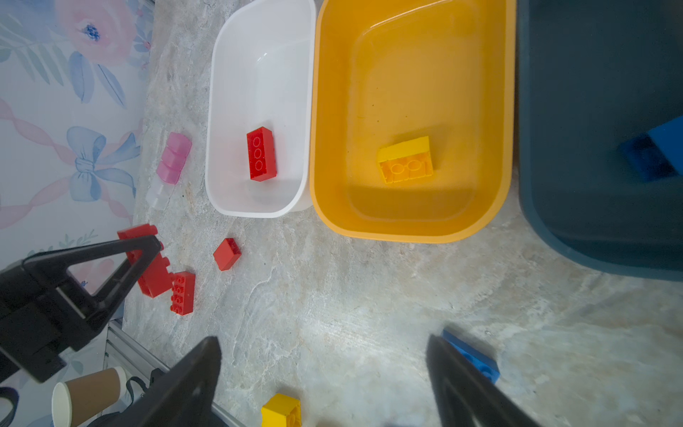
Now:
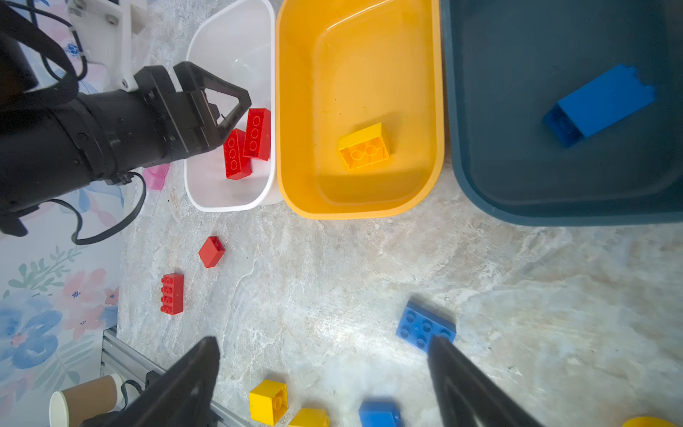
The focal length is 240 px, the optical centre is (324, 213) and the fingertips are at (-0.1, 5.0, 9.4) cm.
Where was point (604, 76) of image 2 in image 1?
out of view
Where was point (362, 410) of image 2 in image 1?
out of view
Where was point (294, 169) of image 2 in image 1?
[327, 177]
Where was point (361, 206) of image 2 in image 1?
[396, 223]
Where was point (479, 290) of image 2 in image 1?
[526, 328]
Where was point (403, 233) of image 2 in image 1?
[442, 256]
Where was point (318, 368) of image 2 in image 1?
[336, 389]
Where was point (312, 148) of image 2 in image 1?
[344, 156]
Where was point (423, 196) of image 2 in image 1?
[483, 225]
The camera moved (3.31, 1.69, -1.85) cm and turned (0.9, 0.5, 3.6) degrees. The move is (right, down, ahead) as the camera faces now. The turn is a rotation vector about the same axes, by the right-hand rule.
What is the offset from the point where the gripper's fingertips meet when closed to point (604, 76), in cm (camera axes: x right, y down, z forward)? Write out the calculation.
Match in image 1: out of view, so can't triangulate
Depth by eye ≈ 16.7 cm
Right of the camera ≈ 19.6 cm
Down from the camera ≈ -9.0 cm
From the fingertips = (right, down, depth) - fingertips = (19.6, -9.0, 16.7) - (-0.1, 5.0, 9.4) = (19.7, -14.0, 7.3) cm
Would the fingertips close on that exact spot? no
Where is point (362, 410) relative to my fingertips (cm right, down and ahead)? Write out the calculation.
Match in image 1: out of view, so can't triangulate
Depth by eye ≈ 26.2 cm
Right of the camera ≈ 4.2 cm
Down from the camera ≈ 20.3 cm
From the fingertips = (right, down, depth) - fingertips = (4.2, 20.3, 26.2) - (-0.1, 5.0, 9.4) = (4.3, 15.3, 16.8) cm
Would the fingertips close on that exact spot? no
